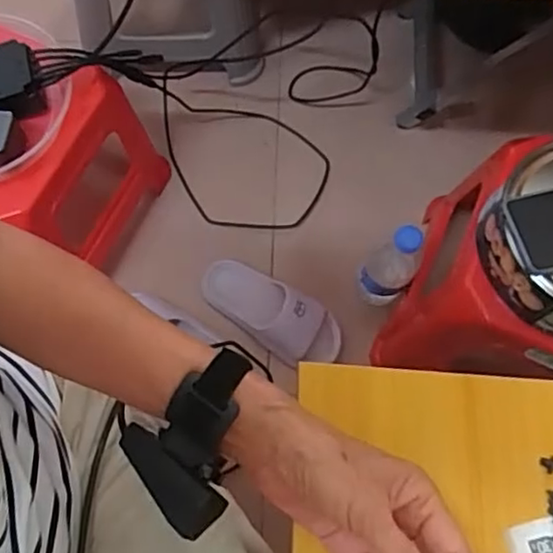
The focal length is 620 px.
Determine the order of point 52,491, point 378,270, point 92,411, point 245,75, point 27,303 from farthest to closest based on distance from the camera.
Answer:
point 245,75, point 378,270, point 92,411, point 52,491, point 27,303

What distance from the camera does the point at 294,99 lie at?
3.466 feet

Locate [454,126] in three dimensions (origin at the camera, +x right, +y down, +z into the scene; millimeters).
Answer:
(301, -258, 1096)

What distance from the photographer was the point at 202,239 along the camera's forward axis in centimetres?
100.2

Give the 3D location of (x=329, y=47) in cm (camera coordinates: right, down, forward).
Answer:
(9.1, -40.3, 109.3)

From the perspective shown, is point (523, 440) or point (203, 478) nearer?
point (203, 478)

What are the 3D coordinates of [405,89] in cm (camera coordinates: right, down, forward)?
(22.5, -33.1, 111.5)

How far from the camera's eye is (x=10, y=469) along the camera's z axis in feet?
1.20

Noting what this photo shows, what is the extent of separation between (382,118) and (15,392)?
810mm

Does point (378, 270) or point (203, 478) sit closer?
point (203, 478)

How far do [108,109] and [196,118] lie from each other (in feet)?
0.97

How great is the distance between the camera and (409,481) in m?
0.34

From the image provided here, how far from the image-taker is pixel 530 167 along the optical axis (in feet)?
2.18

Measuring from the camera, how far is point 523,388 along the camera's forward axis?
40.3 cm

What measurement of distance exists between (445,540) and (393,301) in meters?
0.61

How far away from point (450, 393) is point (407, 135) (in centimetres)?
72.4

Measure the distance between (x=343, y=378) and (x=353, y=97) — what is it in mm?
735

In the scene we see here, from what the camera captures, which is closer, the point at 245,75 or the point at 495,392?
the point at 495,392

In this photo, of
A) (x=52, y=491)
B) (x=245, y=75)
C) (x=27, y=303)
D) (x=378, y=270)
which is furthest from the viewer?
(x=245, y=75)

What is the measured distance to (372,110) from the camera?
1053mm

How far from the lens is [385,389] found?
40.2 cm

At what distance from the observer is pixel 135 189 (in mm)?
940

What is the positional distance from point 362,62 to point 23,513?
0.92 m
